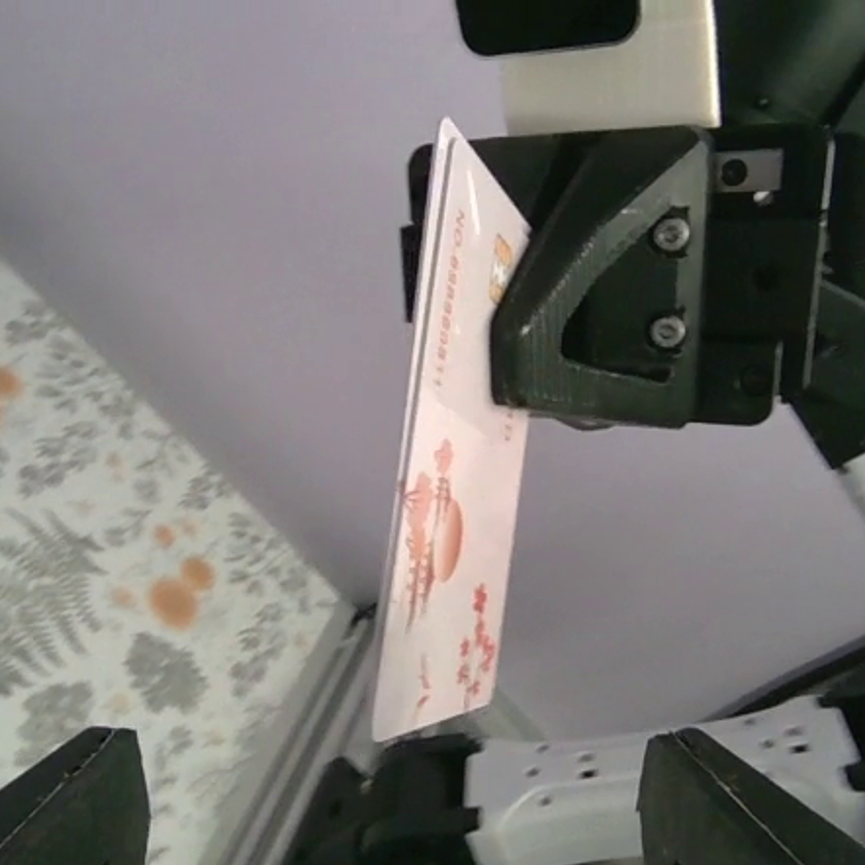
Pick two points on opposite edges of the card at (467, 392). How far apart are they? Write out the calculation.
Physical size: about 8.7 cm
Edges: (429, 724), (493, 178)
Size in the image = sqrt((493 - 429)^2 + (724 - 178)^2) = 550 px
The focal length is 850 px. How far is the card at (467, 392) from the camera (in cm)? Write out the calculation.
Depth = focal length * physical size / size in the image = 850 * 8.7 / 550 = 13.4 cm
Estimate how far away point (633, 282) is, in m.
0.184
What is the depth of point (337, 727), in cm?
65.4
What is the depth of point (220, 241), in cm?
71.4
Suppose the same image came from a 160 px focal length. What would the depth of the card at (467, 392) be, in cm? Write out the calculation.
Depth = focal length * physical size / size in the image = 160 * 8.7 / 550 = 2.5 cm
